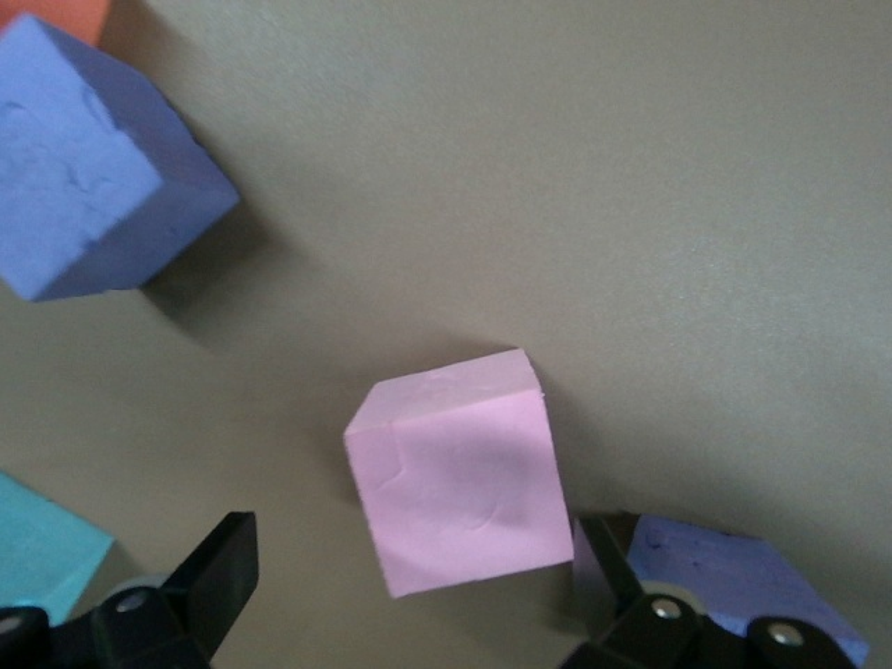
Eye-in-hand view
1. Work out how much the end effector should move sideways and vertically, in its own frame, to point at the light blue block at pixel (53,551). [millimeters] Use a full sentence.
The alignment correction needed for the light blue block at pixel (53,551) in gripper coordinates is 154 millimeters to the left and 30 millimeters down.
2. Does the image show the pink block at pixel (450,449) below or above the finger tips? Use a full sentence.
In the image, the pink block at pixel (450,449) is above the finger tips.
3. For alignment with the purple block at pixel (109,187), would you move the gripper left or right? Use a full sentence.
The lateral correction needed for the purple block at pixel (109,187) is to the left.
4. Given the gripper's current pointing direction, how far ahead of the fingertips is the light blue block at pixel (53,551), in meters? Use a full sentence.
Depth-wise, along the approach, the light blue block at pixel (53,551) lies in front of the fingers by 0.055 meters.
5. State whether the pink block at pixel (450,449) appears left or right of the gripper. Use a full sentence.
The pink block at pixel (450,449) lies to the gripper's right.
